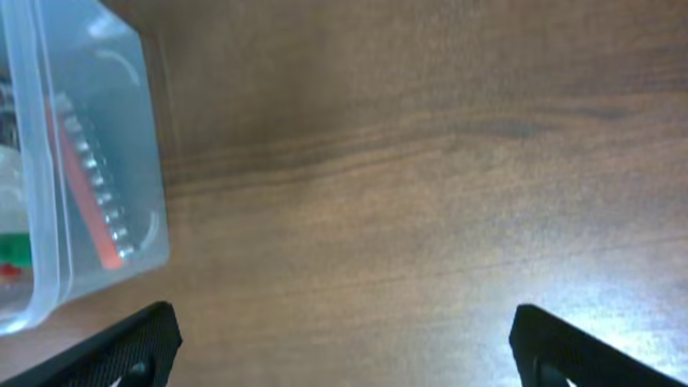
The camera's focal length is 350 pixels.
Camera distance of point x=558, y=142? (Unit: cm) Roughly 20cm
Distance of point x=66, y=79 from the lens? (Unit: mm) Roughly 247mm
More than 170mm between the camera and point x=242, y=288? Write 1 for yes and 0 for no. 1
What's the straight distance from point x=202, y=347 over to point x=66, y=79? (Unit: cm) Roughly 21cm
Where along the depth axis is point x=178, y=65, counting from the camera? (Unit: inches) Roughly 9in
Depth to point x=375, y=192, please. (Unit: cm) Roughly 22cm
